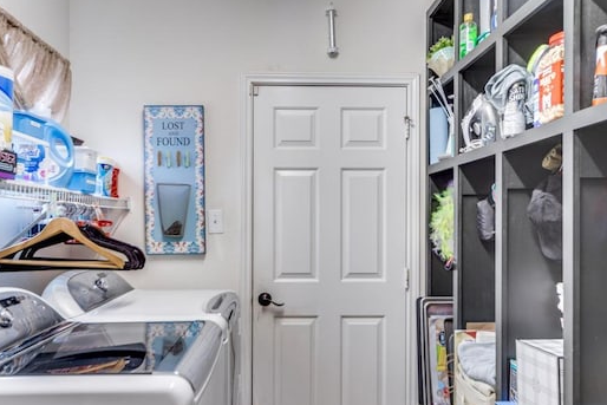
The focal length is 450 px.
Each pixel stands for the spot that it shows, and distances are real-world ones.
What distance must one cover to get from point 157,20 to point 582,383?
2408mm

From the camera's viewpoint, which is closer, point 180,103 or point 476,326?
point 476,326

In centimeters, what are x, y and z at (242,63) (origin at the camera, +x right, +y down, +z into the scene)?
(-33, -74, 243)

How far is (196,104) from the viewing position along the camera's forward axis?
241cm

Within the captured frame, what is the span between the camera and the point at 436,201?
2.42 metres

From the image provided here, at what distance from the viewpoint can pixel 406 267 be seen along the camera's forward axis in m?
2.44

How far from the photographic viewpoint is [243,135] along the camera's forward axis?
240cm

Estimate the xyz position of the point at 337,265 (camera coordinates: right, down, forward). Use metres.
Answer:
(0.18, 0.34, 2.42)

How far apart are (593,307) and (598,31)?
2.25 feet

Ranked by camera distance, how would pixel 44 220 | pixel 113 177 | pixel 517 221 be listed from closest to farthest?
1. pixel 517 221
2. pixel 44 220
3. pixel 113 177

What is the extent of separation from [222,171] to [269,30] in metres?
0.80

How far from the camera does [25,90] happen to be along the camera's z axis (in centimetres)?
194

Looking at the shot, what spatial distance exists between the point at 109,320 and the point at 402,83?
187 cm

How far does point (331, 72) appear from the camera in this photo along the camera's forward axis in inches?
96.2

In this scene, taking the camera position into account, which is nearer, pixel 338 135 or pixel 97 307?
pixel 97 307

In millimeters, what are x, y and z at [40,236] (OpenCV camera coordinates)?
(-898, 117, 1506)

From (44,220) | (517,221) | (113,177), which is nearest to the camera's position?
(517,221)

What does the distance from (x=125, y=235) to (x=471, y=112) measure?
1767mm

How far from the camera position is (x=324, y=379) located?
2388 millimetres

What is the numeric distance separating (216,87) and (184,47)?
0.27 m

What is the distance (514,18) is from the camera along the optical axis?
4.92ft

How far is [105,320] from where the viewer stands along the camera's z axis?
1.42m

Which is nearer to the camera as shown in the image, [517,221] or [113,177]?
[517,221]
